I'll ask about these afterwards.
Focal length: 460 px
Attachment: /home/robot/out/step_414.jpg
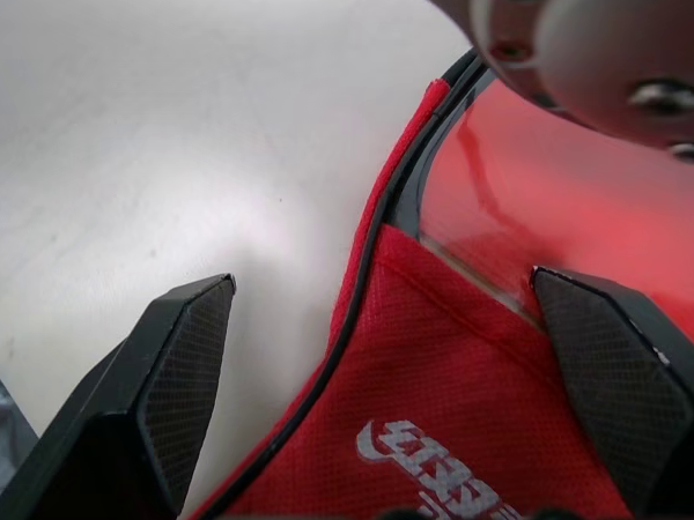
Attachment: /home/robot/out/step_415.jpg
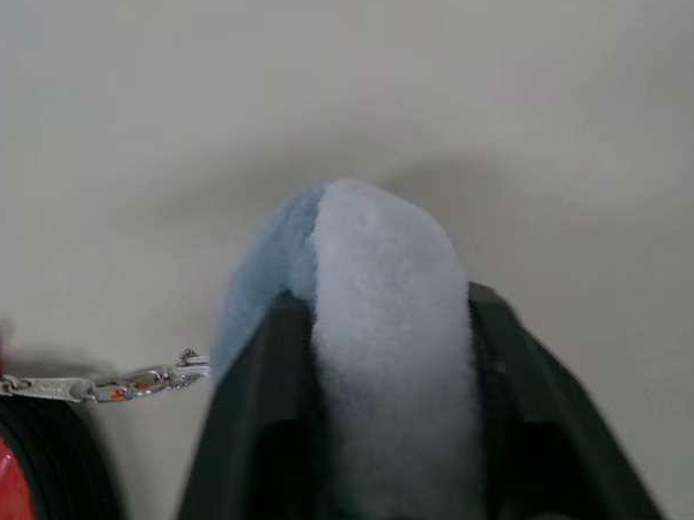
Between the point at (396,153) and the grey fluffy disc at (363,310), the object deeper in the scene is the point at (396,153).
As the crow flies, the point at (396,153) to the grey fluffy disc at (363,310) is 67mm.
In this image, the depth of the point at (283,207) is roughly 103mm.
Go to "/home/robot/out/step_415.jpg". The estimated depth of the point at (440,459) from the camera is 65mm.
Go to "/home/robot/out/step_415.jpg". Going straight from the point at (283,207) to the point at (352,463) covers 58mm.
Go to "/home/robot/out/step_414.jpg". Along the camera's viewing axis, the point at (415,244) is 104mm out.
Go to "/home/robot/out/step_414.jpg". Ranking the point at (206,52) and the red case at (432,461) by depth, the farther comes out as the point at (206,52).
